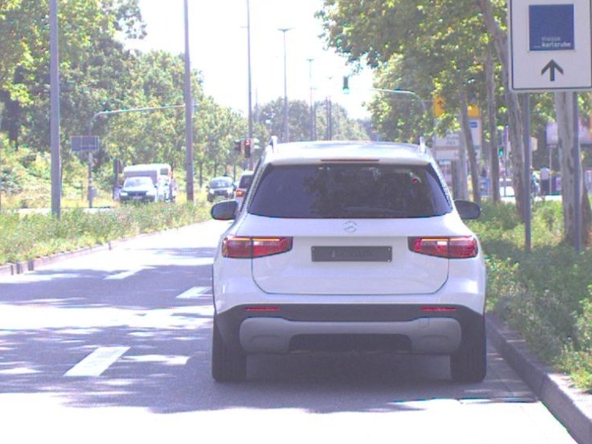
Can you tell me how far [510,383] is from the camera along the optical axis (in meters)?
18.0

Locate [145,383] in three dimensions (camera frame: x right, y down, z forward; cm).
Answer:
(-100, 106, 1813)

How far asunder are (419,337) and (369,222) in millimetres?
789

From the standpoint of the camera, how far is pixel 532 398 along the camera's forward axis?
17235 mm

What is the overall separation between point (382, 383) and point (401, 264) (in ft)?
3.99

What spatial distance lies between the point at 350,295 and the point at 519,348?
4.48 m

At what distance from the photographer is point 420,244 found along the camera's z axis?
17245mm

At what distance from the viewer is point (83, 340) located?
886 inches

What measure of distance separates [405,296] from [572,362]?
4.08ft

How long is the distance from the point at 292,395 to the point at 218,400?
0.50m

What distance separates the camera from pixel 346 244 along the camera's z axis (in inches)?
683

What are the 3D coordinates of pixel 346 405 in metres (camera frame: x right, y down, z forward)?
(0.30, 1.09, 16.52)

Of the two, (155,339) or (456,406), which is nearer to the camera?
(456,406)

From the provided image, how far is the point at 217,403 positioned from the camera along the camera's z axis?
16643 millimetres

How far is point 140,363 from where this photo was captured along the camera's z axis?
1972 centimetres

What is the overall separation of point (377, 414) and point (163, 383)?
2.63m

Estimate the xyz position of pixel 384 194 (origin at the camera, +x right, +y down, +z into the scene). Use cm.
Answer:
(56, -18, 1726)

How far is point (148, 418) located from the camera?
51.9 feet

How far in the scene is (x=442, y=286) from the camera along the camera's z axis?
1731 cm

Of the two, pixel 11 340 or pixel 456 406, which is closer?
pixel 456 406
